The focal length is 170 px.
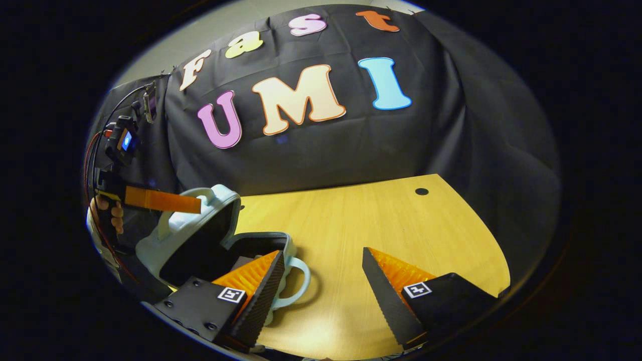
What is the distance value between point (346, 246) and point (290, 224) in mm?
239

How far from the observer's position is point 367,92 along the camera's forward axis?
581 mm

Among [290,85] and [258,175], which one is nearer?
[290,85]

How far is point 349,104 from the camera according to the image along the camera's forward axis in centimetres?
61.7

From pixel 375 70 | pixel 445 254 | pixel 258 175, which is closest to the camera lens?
pixel 445 254

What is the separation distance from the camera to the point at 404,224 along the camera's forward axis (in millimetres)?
446

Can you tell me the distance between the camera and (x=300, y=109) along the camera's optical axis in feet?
2.109

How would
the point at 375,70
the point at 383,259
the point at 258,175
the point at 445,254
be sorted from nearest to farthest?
the point at 383,259
the point at 445,254
the point at 375,70
the point at 258,175

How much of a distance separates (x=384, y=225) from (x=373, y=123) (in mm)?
487

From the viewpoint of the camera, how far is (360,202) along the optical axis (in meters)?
0.619

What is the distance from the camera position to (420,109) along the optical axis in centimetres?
57.5

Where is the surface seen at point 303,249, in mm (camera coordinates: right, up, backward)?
(-53, -215, -437)

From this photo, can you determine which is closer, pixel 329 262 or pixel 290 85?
pixel 329 262

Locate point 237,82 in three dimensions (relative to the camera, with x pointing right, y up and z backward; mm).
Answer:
(-433, 597, -587)

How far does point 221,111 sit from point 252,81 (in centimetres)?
24.5

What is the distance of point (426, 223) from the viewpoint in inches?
16.51

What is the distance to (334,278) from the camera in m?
0.325

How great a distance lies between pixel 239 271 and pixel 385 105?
30.60 inches

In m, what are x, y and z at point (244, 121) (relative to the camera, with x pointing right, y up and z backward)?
(-0.381, 0.359, -0.679)

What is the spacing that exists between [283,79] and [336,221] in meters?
0.735

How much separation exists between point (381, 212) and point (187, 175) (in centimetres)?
123.0

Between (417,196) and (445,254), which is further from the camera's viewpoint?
(417,196)

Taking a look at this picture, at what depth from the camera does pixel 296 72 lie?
564 millimetres
